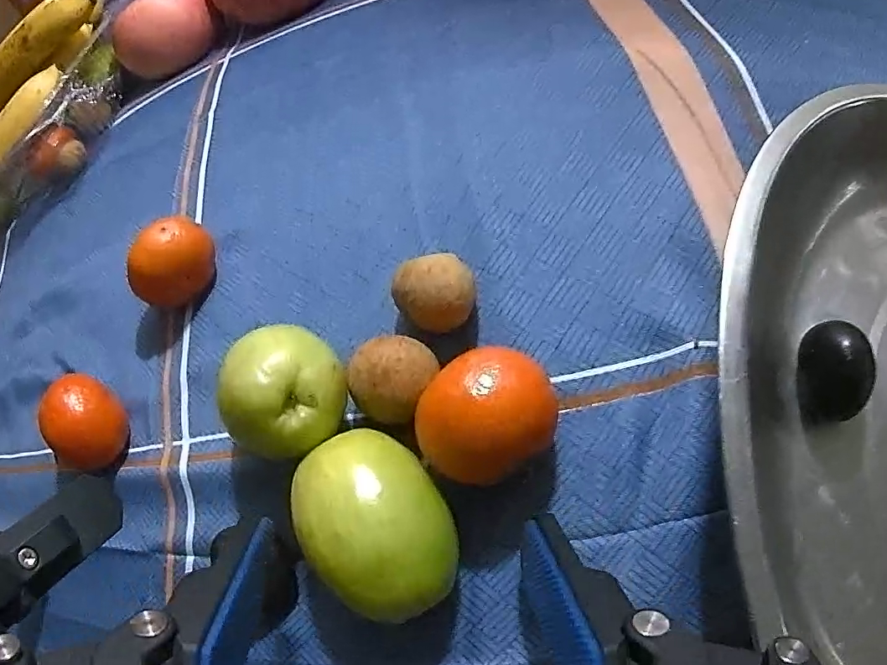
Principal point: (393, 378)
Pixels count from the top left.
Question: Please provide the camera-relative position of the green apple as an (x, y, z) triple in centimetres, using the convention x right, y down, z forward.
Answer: (-2.9, 0.0, 12.9)

